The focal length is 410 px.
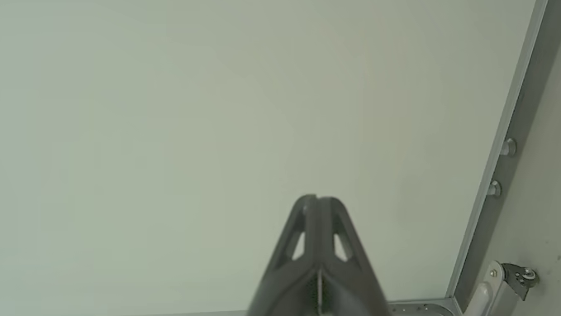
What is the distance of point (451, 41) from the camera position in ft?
2.068

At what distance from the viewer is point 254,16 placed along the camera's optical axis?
1.988ft

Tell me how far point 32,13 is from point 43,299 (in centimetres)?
56.5

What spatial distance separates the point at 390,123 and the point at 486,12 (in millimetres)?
224

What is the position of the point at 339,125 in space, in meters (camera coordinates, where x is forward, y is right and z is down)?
(0.695, 0.103, -0.056)

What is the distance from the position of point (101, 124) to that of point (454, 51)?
576 mm

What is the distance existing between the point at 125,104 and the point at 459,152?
58.3 cm

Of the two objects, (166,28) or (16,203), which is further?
(16,203)

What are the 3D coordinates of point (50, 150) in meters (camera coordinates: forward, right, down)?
(0.672, -0.371, -0.011)

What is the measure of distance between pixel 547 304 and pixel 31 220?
3.056 feet

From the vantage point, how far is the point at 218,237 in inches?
31.22

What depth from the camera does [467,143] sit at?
722 millimetres

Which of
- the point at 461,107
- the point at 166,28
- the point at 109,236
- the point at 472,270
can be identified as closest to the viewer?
the point at 166,28

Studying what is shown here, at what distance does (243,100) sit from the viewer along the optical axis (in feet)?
2.188

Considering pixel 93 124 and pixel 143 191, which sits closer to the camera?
pixel 93 124

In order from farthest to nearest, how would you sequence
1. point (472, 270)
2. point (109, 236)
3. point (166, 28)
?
point (472, 270), point (109, 236), point (166, 28)

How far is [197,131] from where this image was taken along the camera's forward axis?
0.687 meters

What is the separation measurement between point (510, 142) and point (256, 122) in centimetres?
49.8

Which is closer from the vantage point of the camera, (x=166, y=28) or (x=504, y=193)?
(x=166, y=28)

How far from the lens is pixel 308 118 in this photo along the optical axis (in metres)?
0.688

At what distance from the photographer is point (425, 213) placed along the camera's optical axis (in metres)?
0.798

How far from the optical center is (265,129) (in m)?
0.694

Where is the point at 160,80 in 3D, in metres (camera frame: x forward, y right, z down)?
(0.639, -0.183, -0.118)
